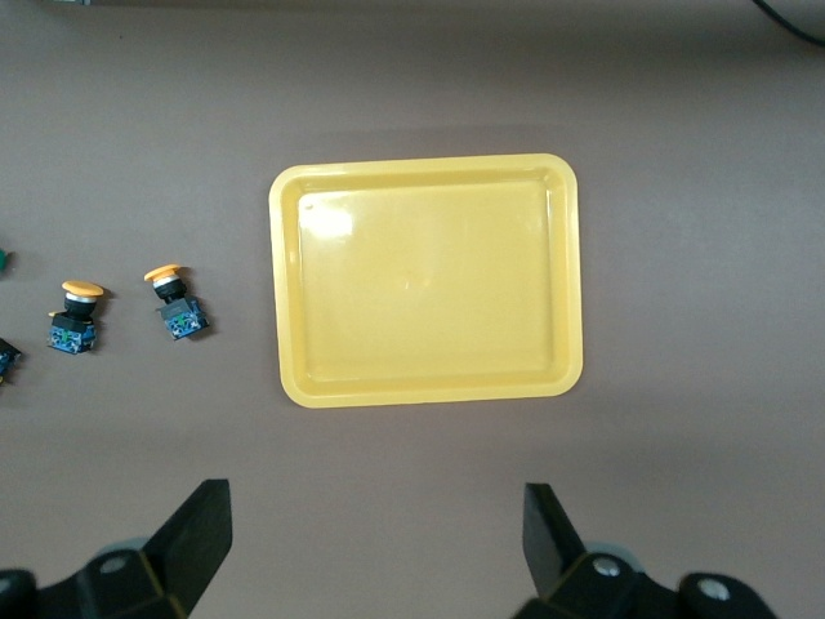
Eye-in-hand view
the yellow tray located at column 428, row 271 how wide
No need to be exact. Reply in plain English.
The yellow tray located at column 428, row 271 is approximately 33 centimetres in width.
